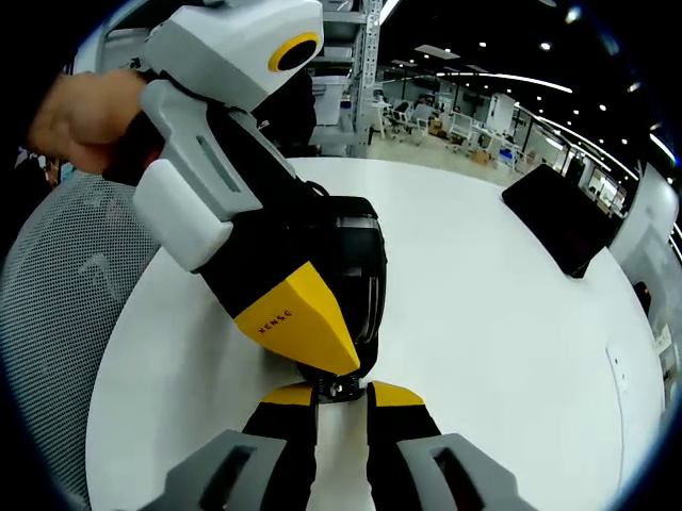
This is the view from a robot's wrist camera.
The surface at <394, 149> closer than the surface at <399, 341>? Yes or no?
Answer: No.
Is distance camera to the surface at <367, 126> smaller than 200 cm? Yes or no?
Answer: Yes.
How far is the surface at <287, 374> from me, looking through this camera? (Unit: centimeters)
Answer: 13
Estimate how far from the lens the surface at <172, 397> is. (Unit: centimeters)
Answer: 10
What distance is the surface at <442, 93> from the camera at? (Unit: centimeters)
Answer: 348
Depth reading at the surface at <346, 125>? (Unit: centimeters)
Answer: 91
